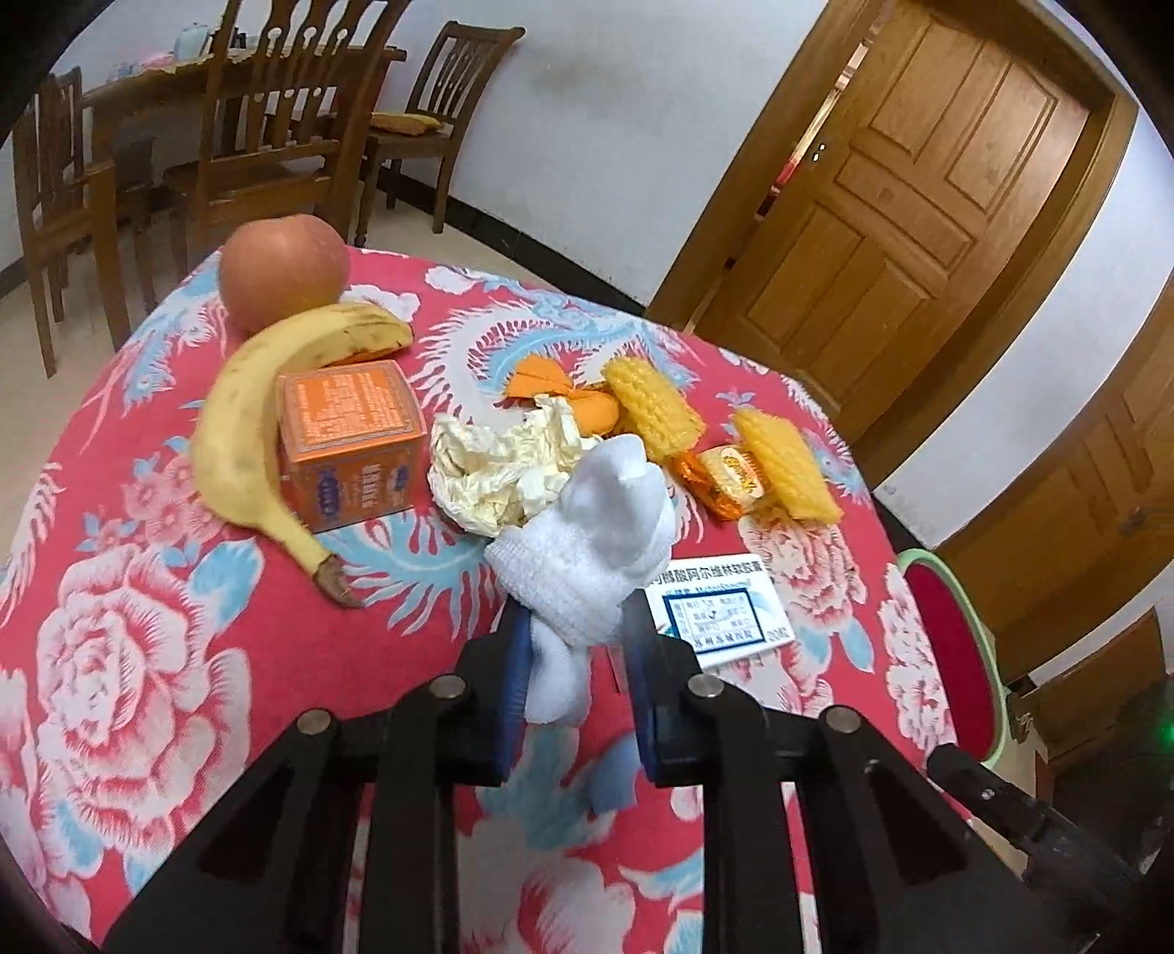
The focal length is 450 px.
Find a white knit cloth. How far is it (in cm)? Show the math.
Location: (605, 538)
Edge pixels: (501, 535), (623, 600)
Apparent size = √((623 - 501)² + (600 - 535)²) = 138 px
Physical size ≈ 3.8 cm
Distance from the camera = focal length · physical size / apparent size = 450 · 3.8 / 138 = 12.4 cm
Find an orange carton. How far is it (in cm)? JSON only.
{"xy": [352, 425], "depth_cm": 13.6}
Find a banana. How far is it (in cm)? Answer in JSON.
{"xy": [234, 442], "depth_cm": 12.8}
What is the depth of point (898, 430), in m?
1.176
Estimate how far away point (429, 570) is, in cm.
16.4
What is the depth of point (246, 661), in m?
0.112
